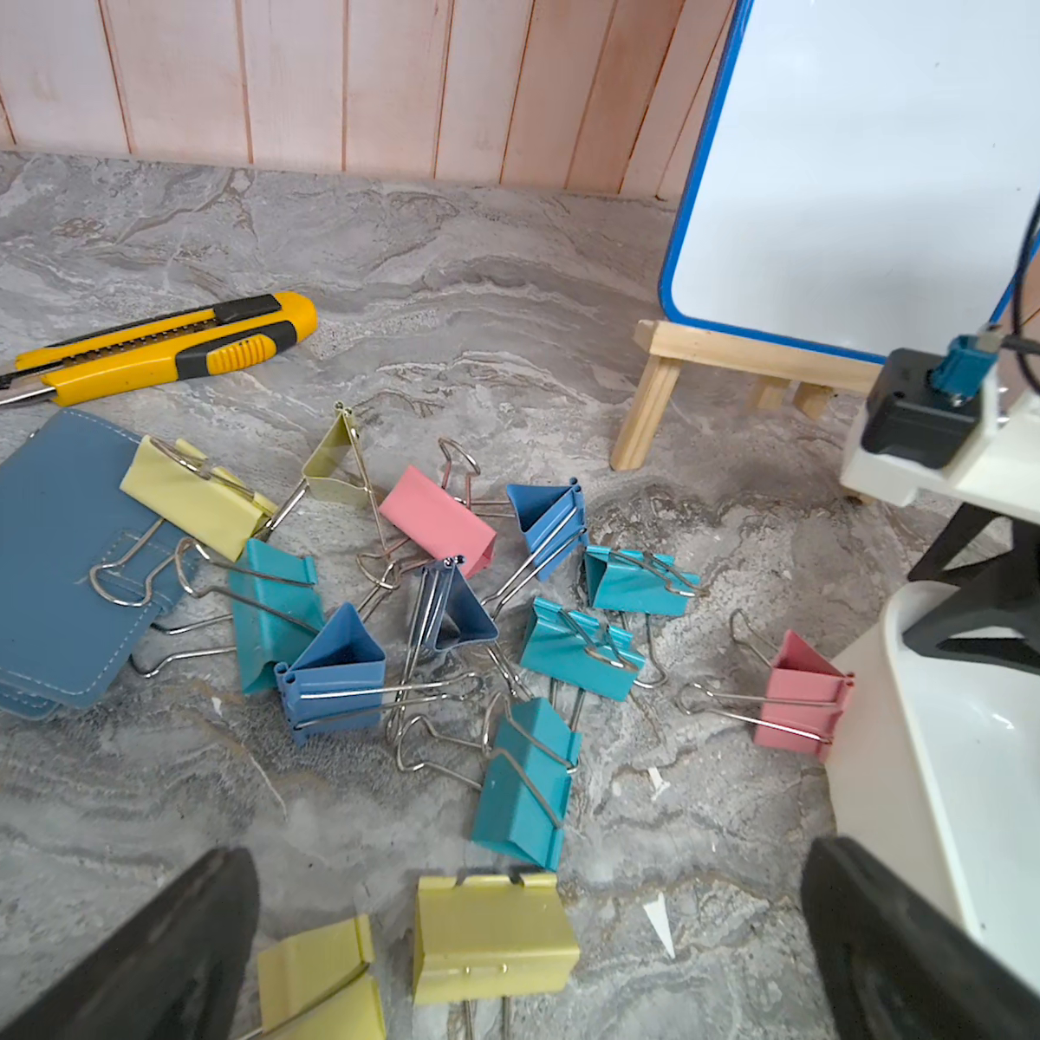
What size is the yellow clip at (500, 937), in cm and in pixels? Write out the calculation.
Real size ≈ 5.2 cm
Opposite edges: (414, 941), (574, 935)
Size in the image = sqrt((574 - 414)^2 + (941 - 935)^2) = 160 px
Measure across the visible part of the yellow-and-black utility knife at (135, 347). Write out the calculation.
Real size ≈ 3.0 cm
Opposite edges: (130, 323), (144, 386)
Size in the image = sqrt((144 - 130)^2 + (386 - 323)^2) = 65 px
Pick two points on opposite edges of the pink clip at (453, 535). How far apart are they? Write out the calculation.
Real size ≈ 5.3 cm
Opposite edges: (394, 488), (489, 564)
Size in the image = sqrt((489 - 394)^2 + (564 - 488)^2) = 122 px
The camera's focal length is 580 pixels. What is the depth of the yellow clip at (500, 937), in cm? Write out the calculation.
Distance = focal length * real size / size in the image = 580 * 5.2 / 160 = 18.9 cm
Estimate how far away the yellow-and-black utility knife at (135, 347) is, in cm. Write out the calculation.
Distance = focal length * real size / size in the image = 580 * 3.0 / 65 = 26.8 cm
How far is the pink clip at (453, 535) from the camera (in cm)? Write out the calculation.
Distance = focal length * real size / size in the image = 580 * 5.3 / 122 = 25.2 cm
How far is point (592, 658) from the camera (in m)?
0.253
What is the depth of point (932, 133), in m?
0.272
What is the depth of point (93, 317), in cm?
29.4
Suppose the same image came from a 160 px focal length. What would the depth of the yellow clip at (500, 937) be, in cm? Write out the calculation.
Distance = focal length * real size / size in the image = 160 * 5.2 / 160 = 5.2 cm
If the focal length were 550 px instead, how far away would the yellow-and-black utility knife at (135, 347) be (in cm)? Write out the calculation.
Distance = focal length * real size / size in the image = 550 * 3.0 / 65 = 25.4 cm
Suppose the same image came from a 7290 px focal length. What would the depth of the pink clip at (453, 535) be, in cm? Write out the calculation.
Distance = focal length * real size / size in the image = 7290 * 5.3 / 122 = 316.7 cm
